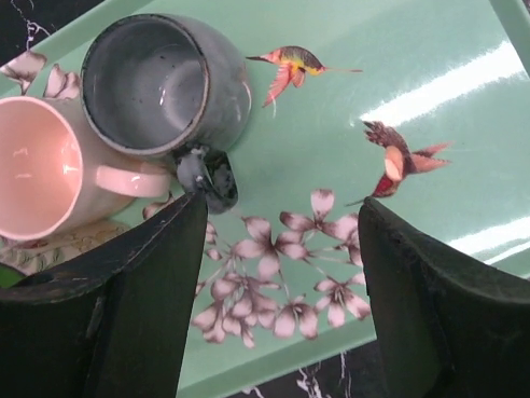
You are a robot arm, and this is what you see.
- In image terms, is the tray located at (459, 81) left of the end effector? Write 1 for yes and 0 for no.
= 0
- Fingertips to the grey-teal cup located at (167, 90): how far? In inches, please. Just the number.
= 7.9
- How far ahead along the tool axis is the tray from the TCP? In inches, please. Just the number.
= 5.6
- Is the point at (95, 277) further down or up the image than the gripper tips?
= down
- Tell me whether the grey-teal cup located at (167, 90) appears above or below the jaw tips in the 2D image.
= above
